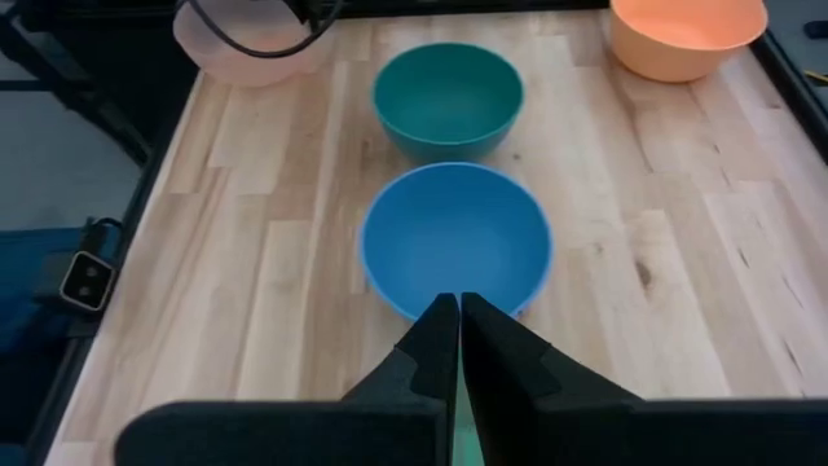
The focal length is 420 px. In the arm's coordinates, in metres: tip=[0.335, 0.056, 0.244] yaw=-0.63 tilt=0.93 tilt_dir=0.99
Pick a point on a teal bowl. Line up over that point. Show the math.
Teal bowl: at (446, 88)
Going straight down, the gripper lands at: (450, 438)
Gap right in the image ≈ 0.011 m
Gap up in the image ≈ 0.355 m
Image right, in the arm's axes = (cos(yaw), sin(yaw)) = (cos(-0.63), sin(-0.63)) = (0.808, -0.589)
Image up, in the arm's axes = (-sin(yaw), cos(yaw)) = (0.589, 0.808)
Move = gap right * image right + gap up * image up = 0.011 * (0.808, -0.589) + 0.355 * (0.589, 0.808) = (0.218, 0.280) m
New position = tip + move = (0.335, 0.056) + (0.218, 0.280) = (0.553, 0.336) m
Length of the move = sqrt(0.218^2 + 0.280^2) = 0.355 m
Lined up to begin with (within 0.02 m)? 0.355 >= 0.02, so no
